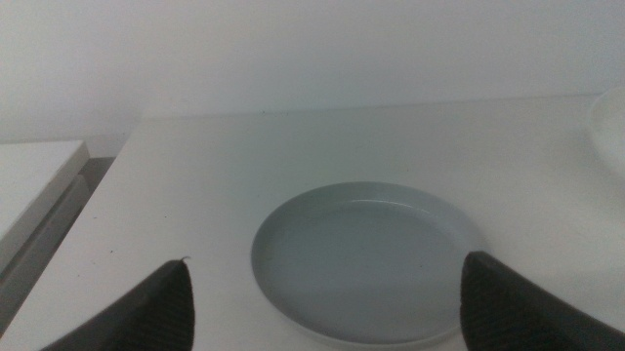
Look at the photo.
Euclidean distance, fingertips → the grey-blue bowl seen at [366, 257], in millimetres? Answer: 248
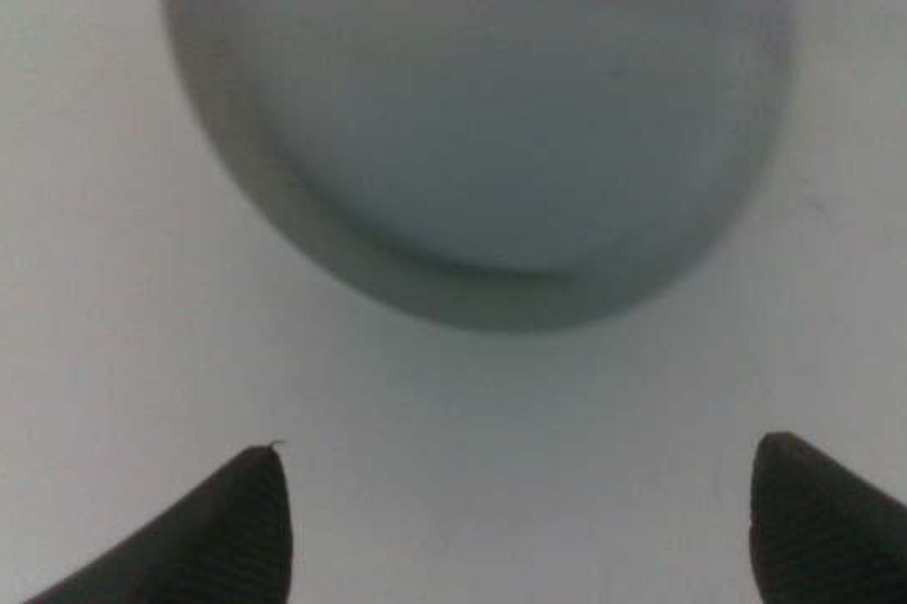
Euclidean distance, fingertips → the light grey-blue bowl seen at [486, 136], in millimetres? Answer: 146
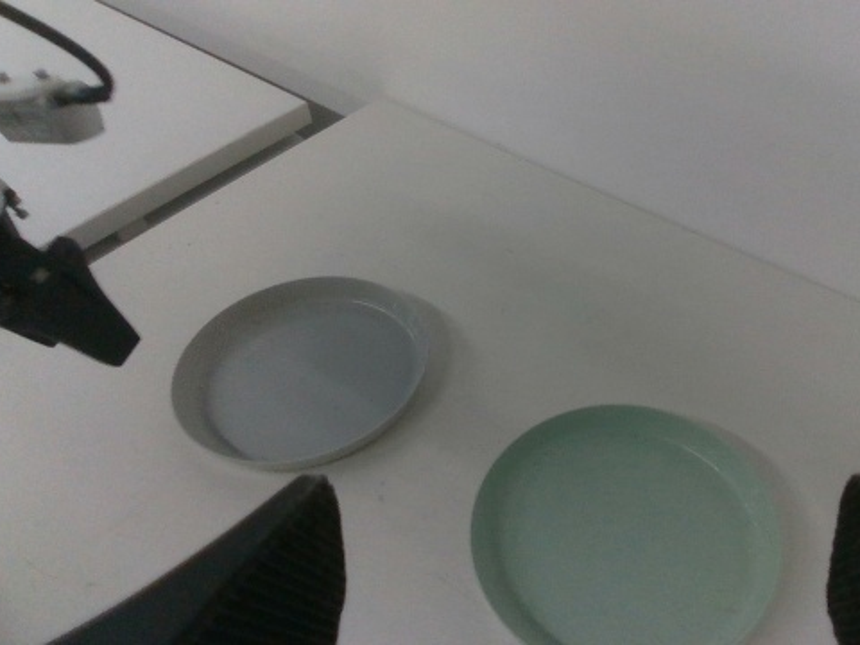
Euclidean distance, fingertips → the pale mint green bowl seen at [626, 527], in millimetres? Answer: 412
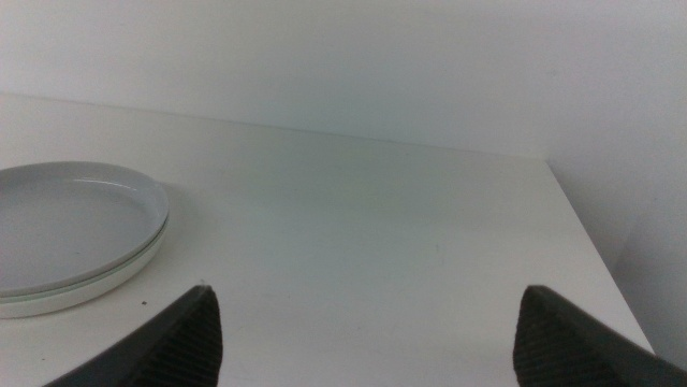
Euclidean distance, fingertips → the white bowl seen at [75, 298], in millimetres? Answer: 286
